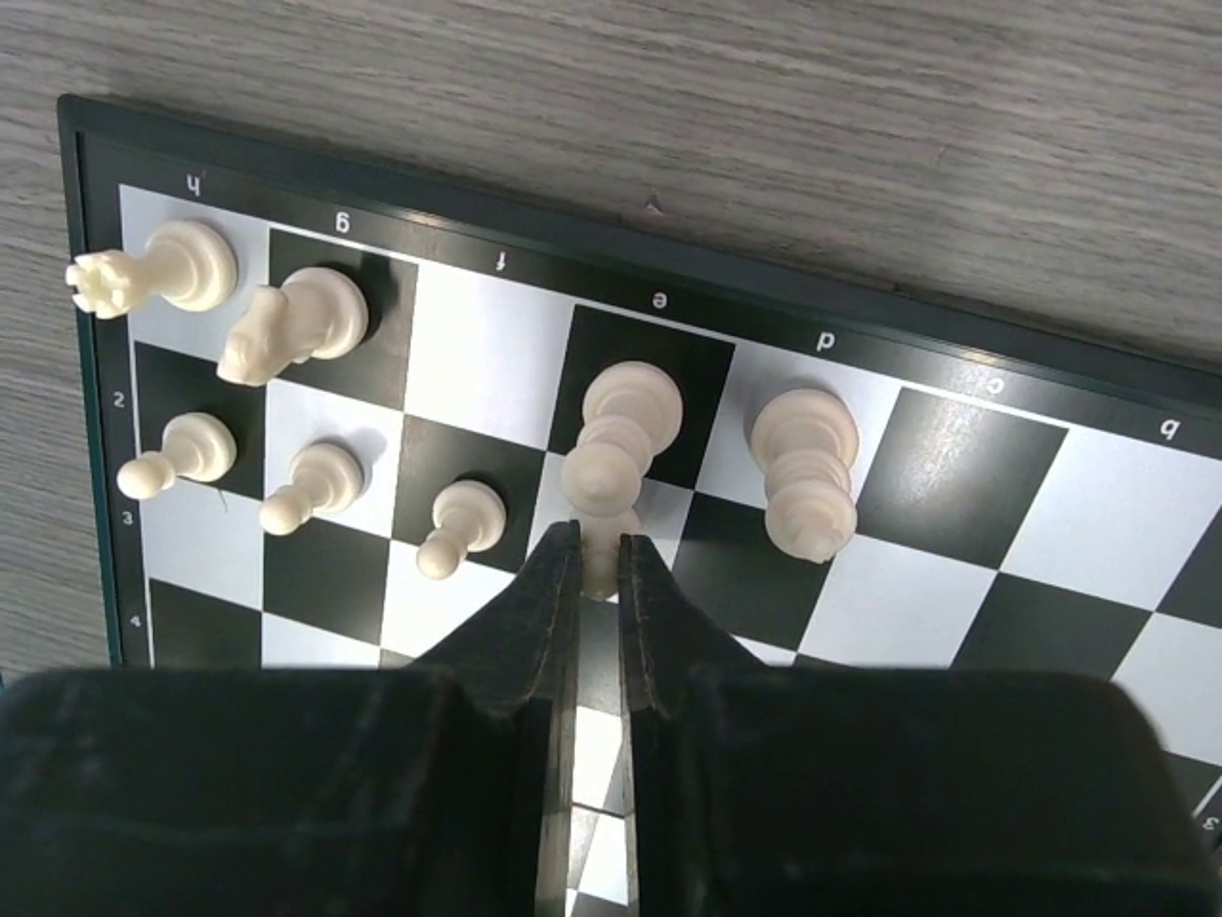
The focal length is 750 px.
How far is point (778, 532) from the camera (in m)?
0.11
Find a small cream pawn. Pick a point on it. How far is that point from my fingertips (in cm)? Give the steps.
Where the fingertips would meet: at (599, 548), depth ≈ 14.9 cm
Small cream pawn: at (468, 511), depth ≈ 15.6 cm
Ahead = object depth - fingertip depth = 15.6 - 14.9 = 0.7 cm
Right of the fingertips ≈ -2.7 cm
Down from the fingertips ≈ -0.7 cm
Distance = √(ahead² + right² + down²) = √(0.7² + (-2.7)² + (-0.7)²) = 2.9 cm
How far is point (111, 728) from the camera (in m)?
0.03
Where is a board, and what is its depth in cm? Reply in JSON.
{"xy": [1037, 472], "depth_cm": 14.0}
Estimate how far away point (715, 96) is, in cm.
14.0
